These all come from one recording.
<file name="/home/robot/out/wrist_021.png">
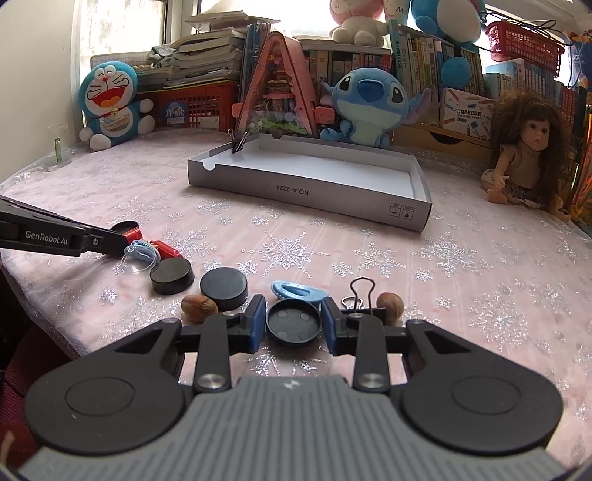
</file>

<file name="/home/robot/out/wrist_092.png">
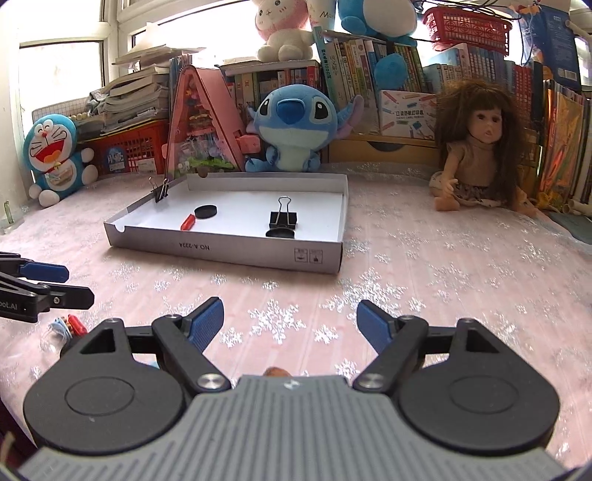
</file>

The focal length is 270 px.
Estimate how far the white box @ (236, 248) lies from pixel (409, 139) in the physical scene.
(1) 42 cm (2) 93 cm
1
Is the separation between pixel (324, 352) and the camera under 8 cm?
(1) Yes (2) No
2
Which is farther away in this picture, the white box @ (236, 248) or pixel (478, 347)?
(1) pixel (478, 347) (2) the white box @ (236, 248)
2
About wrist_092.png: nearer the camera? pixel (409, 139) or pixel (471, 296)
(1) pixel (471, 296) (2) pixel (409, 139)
1
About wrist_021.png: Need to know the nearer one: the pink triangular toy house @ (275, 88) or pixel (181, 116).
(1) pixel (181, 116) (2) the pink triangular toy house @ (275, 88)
2
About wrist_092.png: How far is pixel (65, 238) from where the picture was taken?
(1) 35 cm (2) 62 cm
1
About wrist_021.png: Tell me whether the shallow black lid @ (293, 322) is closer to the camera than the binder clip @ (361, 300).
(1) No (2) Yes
2
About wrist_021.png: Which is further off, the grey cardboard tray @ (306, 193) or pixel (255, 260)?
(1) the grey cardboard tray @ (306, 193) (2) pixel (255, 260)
1
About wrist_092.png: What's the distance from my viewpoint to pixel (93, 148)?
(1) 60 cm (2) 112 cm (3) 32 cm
1
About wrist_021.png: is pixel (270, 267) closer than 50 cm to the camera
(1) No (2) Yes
2
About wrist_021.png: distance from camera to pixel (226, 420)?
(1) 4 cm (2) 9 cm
1
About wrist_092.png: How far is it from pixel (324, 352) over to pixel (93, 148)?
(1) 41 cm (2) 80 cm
2
